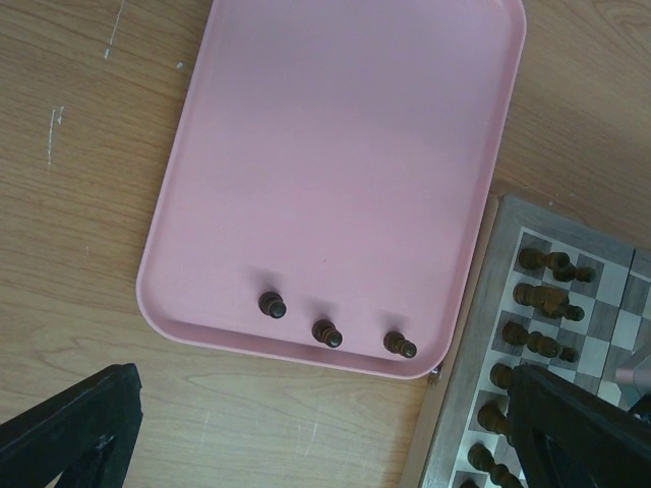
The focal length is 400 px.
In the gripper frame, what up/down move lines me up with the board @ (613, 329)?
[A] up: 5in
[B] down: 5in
[B]
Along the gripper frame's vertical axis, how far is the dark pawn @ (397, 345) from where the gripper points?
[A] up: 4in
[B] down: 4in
[B]
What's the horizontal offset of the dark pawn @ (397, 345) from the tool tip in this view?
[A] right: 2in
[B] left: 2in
[A]
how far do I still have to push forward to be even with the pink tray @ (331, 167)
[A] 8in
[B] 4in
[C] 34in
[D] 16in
[A]
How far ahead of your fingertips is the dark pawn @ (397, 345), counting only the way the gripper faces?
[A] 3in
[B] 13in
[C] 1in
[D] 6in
[D]
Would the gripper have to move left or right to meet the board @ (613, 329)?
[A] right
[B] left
[A]
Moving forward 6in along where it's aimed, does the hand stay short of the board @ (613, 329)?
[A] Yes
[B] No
[A]
